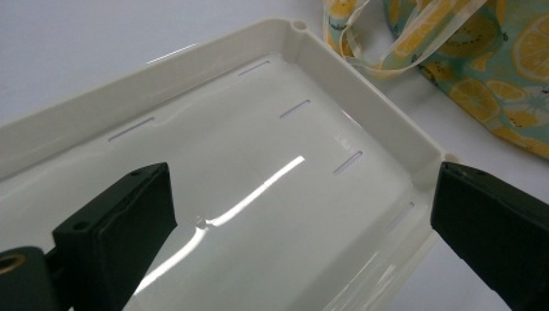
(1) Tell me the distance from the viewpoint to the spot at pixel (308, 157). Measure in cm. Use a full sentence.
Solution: The spot at pixel (308, 157) is at a depth of 22.2cm.
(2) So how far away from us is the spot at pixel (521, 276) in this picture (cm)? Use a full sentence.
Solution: From the viewpoint of this photo, the spot at pixel (521, 276) is 6.4cm away.
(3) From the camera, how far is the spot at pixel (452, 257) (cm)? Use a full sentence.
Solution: The distance from the camera to the spot at pixel (452, 257) is 19.9cm.
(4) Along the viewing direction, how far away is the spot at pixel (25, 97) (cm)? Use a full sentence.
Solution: In this image, the depth of the spot at pixel (25, 97) is roughly 20.7cm.
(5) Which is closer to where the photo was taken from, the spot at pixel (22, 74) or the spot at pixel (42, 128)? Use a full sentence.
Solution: Of the spot at pixel (22, 74) and the spot at pixel (42, 128), the camera is closer to the spot at pixel (42, 128).
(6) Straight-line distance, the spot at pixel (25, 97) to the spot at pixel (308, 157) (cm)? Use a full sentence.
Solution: distance from the spot at pixel (25, 97) to the spot at pixel (308, 157) is roughly 21.8cm
